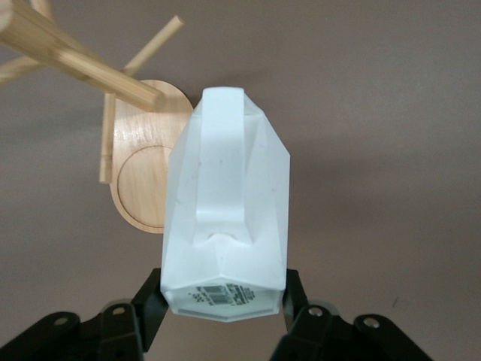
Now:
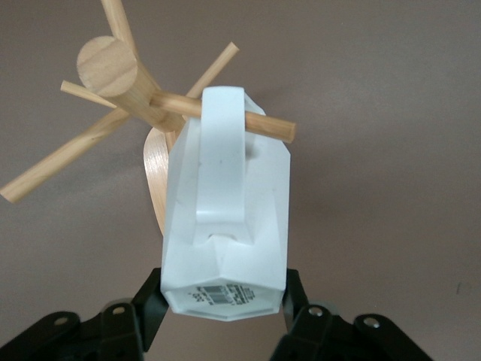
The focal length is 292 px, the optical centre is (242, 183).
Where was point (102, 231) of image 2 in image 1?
[57, 182]
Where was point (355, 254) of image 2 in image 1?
[298, 250]
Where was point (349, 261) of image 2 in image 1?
[291, 255]
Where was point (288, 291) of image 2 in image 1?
on the gripper
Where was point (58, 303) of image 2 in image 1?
[6, 241]
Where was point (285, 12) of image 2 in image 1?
out of view
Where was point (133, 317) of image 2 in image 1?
on the gripper
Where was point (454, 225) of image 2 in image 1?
[403, 240]
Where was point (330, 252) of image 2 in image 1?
hidden
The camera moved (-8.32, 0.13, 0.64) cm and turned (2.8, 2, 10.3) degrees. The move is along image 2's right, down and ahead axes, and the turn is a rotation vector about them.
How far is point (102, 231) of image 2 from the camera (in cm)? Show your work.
Match in image 1: (57, 182)
Lens distortion: small
Without the rotation = (57, 182) rotated by (-2.8, -2, -10.3) degrees = (46, 231)
Shift in x = 46 − 102 = -56 px
Pixels from centre = 46 − 242 = -196 px
Depth = (focal length × move right − pixels from centre × move ahead) ÷ shift = (292 × (-8.32) − (-196) × 0.64) ÷ (-56) = (-2429.44 − (-125.44)) ÷ (-56) = -2304 ÷ (-56) = 41.1 cm
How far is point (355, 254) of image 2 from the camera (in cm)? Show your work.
Match in image 1: (298, 250)
Lens distortion: small
Without the rotation = (298, 250) rotated by (-2.8, -2, -10.3) degrees = (301, 254)
Shift in x = 301 − 355 = -54 px
Pixels from centre = 301 − 242 = 59 px
Depth = (focal length × move right − pixels from centre × move ahead) ÷ shift = (292 × (-8.32) − 59 × 0.64) ÷ (-54) = (-2429.44 − 37.76) ÷ (-54) = -2467.2 ÷ (-54) = 45.7 cm
